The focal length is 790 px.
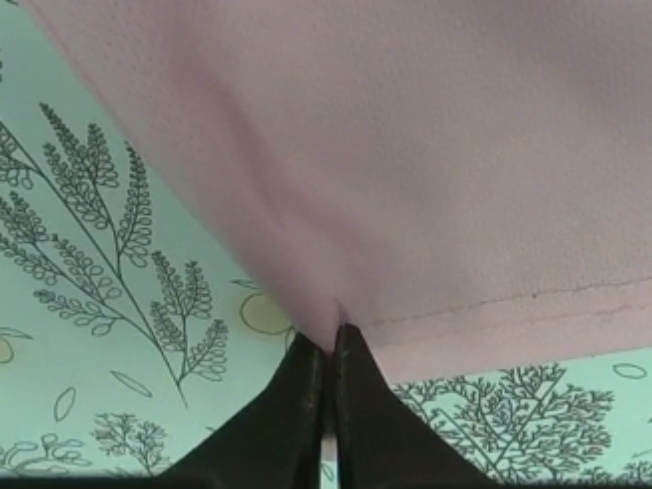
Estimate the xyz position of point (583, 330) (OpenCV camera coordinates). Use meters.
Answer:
(0.050, 0.017, 0.152)

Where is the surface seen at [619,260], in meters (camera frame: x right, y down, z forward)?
(0.053, 0.003, 0.140)

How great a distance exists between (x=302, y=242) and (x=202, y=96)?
3.2 cm

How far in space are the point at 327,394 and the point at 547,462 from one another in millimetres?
91

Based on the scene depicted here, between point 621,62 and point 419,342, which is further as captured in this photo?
point 419,342

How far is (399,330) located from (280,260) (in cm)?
2.8

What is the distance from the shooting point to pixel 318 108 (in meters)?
0.122

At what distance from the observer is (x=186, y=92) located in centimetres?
12.1

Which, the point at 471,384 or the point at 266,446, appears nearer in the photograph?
the point at 266,446

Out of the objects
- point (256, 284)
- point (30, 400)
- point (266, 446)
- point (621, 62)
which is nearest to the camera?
point (266, 446)

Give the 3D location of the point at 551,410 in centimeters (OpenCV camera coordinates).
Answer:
(4.9, 3.6, 17.0)

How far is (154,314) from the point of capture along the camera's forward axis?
0.156 metres

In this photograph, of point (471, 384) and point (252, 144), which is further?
point (471, 384)

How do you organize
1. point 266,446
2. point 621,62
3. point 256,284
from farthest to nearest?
point 256,284
point 621,62
point 266,446

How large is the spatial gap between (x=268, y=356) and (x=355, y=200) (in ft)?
0.151

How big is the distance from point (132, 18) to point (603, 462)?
0.143 metres

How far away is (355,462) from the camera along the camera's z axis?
0.083 meters

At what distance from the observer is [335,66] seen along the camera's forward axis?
117 mm

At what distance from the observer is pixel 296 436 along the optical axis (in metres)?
0.091

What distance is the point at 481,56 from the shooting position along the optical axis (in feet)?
0.378

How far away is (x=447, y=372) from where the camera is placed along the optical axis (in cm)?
16.0

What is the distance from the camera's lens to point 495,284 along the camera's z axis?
0.144m

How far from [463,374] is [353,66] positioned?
73mm
